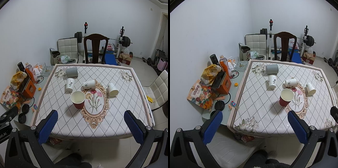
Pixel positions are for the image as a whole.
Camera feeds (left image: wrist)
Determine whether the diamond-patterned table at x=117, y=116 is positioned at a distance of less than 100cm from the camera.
yes

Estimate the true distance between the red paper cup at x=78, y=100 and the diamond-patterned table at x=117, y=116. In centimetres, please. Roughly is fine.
It comes to 28cm.

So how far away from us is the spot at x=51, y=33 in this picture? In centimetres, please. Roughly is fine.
It's roughly 109cm from the lens.

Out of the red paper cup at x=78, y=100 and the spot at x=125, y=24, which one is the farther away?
My answer is the spot at x=125, y=24.

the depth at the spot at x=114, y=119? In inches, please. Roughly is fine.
18in.

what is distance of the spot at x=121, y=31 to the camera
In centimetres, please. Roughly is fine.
Maybe 165cm.

